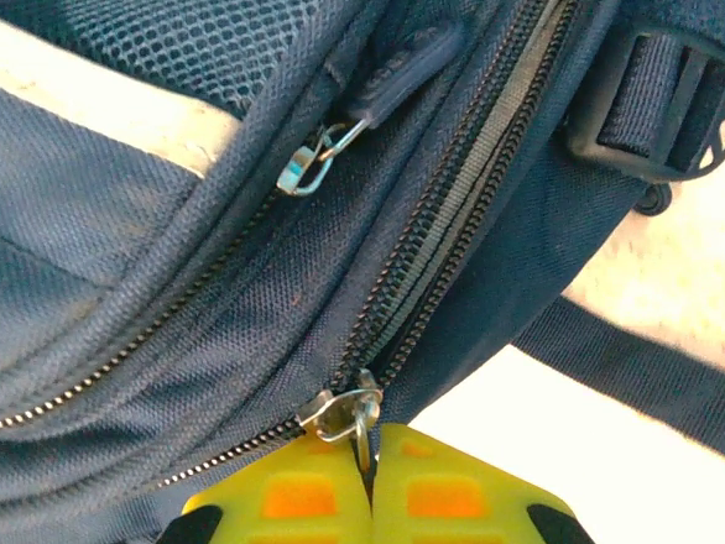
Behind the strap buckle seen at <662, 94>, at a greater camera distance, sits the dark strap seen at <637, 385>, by forty-eight millimetres.
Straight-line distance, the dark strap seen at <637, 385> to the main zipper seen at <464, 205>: one hundred eleven millimetres.
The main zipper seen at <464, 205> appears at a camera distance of eighty-nine millimetres.
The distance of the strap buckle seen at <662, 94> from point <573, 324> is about seventy-eight millimetres.
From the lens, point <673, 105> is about one hundred twelve millimetres away.
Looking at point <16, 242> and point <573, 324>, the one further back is point <573, 324>.
